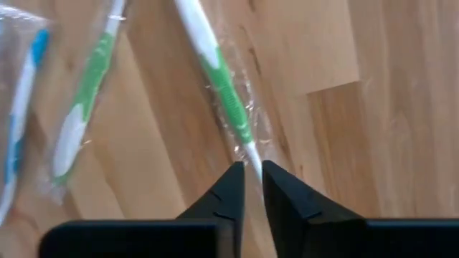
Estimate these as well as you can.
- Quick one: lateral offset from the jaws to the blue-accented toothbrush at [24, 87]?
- My estimate is 15.5 centimeters left.
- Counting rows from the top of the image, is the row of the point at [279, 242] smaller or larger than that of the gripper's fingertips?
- The row number is larger for the point at [279, 242].
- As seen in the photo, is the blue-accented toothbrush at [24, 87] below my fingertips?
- No.
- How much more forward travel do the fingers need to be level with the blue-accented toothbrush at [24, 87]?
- That'd be 6.2 centimeters.
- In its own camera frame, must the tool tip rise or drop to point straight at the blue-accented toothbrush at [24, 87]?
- It has to go up to point at the blue-accented toothbrush at [24, 87].
